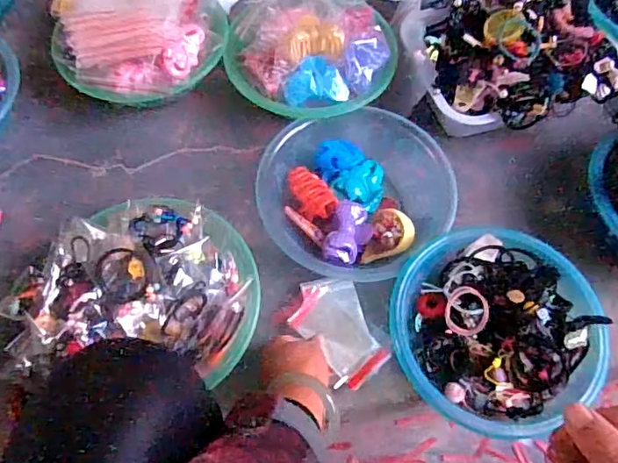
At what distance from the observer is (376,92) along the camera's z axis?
0.693m

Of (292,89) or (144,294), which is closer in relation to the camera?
(144,294)

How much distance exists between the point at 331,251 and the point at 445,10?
38.9cm

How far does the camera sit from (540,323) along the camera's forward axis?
55.7 cm

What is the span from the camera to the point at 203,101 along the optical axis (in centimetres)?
71.3

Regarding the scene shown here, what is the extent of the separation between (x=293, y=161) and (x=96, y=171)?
0.274 metres

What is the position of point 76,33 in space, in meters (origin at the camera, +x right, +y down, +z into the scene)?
(-0.292, -0.249, 0.647)

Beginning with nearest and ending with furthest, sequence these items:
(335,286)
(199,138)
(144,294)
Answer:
(144,294)
(335,286)
(199,138)

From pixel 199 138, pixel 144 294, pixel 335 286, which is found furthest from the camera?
pixel 199 138

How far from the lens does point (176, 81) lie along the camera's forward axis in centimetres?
68.6

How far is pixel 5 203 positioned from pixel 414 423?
632 mm

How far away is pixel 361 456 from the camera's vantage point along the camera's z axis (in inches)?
28.54

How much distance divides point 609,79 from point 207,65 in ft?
1.751

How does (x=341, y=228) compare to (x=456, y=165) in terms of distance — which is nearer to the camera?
(x=341, y=228)

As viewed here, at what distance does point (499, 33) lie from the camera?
0.673m

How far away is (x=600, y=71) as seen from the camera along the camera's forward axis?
67.7 cm

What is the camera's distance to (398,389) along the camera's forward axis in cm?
62.1

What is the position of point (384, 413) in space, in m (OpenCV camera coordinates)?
(0.109, 0.265, 0.749)

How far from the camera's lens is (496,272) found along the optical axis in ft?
1.929

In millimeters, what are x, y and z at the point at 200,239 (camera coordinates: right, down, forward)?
(-119, 9, 563)

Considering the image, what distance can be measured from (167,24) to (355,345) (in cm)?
46.4

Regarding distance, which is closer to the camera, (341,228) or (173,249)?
(173,249)

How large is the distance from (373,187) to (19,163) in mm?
467
